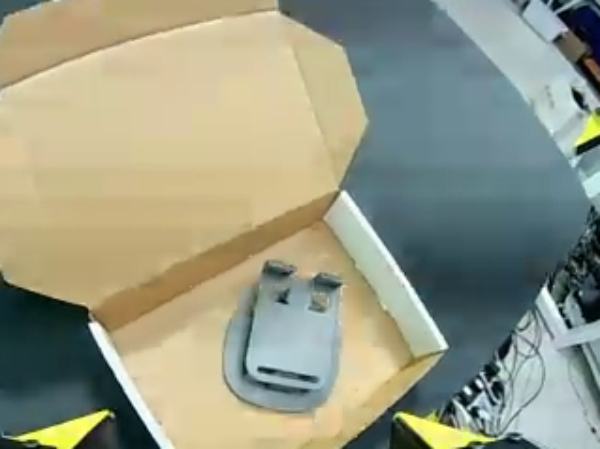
Query: Estimate the camera's range to the spot at column 326, row 4. Report lengths in centimeters. Roughly is fine. Just the number.
Result: 48
Query: What's the z-distance of the spot at column 29, row 265 from the camera, in centimeters? Roughly is fine. Just the number.
Result: 17
Query: What is the depth value of the spot at column 412, row 404, in centimeters? Roughly is fine. Just the number.
Result: 28
Query: Give me the range from the camera to the spot at column 61, row 329. Report lengths in centimeters. Roughly is fine. Just the number.
Result: 22
